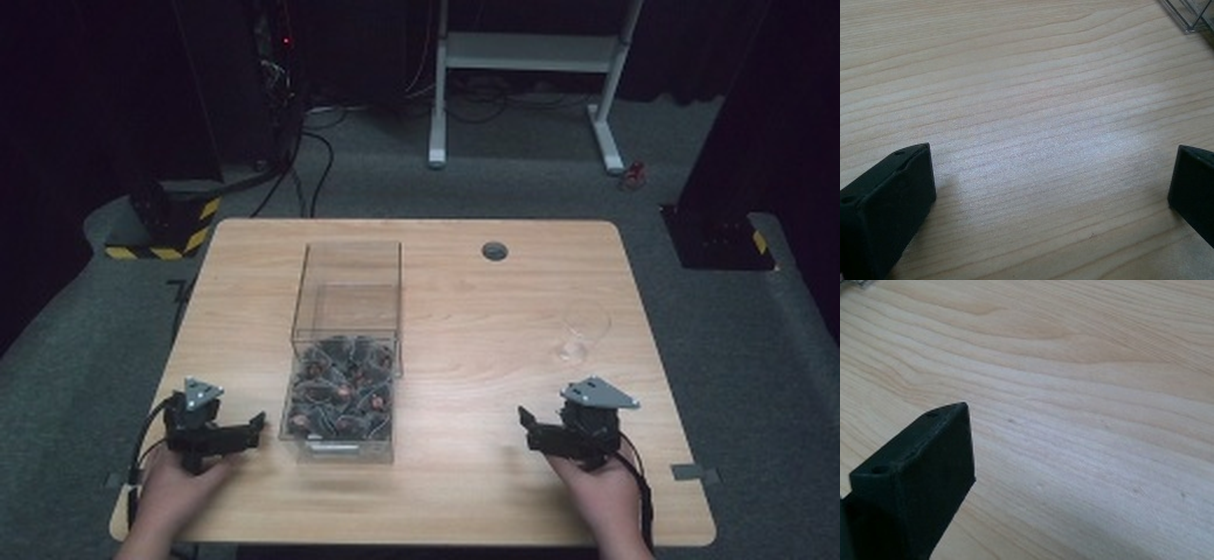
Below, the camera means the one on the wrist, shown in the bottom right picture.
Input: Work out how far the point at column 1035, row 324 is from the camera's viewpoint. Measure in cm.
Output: About 20.9 cm from the camera.
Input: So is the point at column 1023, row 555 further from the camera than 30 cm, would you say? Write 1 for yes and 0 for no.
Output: 0
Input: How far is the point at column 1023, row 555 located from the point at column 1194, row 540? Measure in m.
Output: Close to 0.068 m.
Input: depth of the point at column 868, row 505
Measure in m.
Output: I'd estimate 0.068 m.
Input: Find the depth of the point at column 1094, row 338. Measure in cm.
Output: Maybe 19.7 cm.
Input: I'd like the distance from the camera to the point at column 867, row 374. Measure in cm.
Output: About 20.1 cm.
